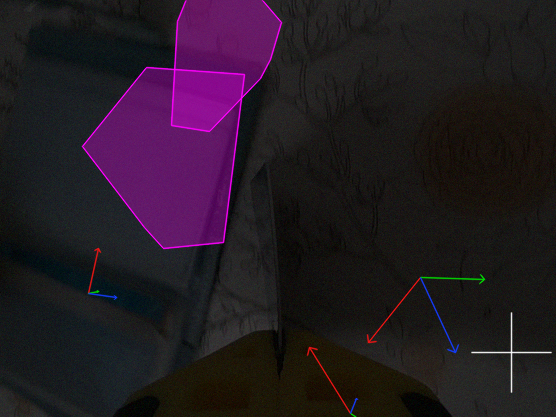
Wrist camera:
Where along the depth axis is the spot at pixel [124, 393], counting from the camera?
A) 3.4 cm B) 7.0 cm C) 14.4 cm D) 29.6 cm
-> C)
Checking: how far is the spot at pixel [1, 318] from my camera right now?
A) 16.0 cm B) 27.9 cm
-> A)
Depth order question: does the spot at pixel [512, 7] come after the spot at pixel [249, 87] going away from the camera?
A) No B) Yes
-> A)
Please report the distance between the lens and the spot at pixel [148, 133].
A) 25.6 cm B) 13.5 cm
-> B)
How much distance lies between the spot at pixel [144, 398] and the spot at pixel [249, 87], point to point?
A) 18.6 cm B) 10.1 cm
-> B)
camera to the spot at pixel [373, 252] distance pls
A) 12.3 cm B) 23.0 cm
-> A)
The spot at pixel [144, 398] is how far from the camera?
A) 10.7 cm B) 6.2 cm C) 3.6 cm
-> B)
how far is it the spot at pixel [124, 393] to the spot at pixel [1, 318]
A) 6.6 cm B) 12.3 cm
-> A)
